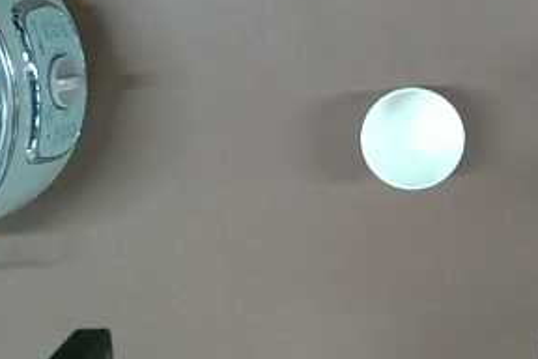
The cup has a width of 0.085m.
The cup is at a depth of 0.619m.
